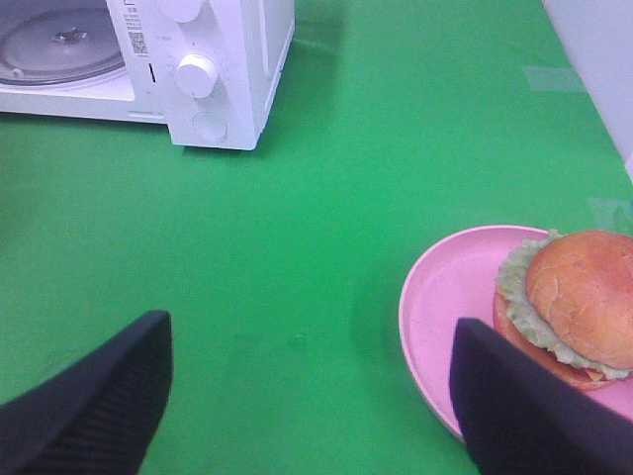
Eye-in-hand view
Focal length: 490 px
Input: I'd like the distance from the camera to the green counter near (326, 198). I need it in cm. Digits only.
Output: 50.5
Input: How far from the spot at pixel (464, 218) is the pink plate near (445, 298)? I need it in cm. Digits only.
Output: 10.3
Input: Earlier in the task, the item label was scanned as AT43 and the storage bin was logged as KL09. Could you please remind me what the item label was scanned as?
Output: The item label was scanned as AT43.
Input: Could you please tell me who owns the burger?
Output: I'm sorry, but I can't tell who owns the burger from the photo.
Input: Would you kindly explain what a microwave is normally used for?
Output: A microwave is normally used for heating or cooking food.
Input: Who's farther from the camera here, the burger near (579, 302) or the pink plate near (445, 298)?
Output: pink plate
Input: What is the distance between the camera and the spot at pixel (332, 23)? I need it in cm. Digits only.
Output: 75.0
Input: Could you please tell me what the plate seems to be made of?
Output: The plate seems to be made of plastic.
